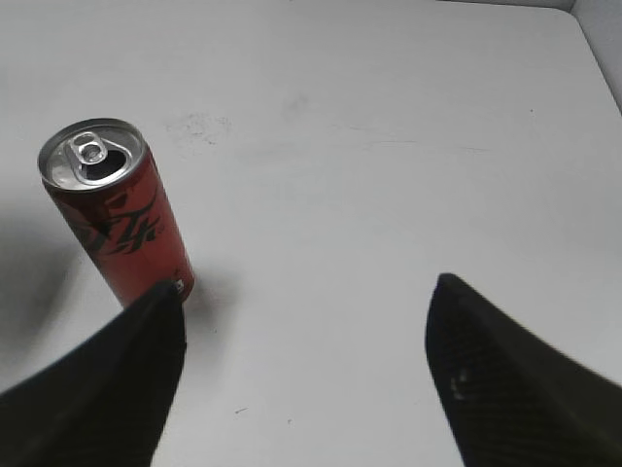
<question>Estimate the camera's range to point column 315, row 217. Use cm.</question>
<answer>38.7 cm</answer>
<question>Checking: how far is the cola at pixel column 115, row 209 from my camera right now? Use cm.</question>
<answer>23.7 cm</answer>
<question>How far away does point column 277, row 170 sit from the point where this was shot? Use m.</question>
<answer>0.419 m</answer>
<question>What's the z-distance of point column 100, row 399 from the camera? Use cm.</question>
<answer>7.3 cm</answer>
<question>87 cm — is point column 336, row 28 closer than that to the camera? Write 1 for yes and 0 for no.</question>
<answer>1</answer>
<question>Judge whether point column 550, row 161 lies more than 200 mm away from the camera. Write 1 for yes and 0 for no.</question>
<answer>1</answer>
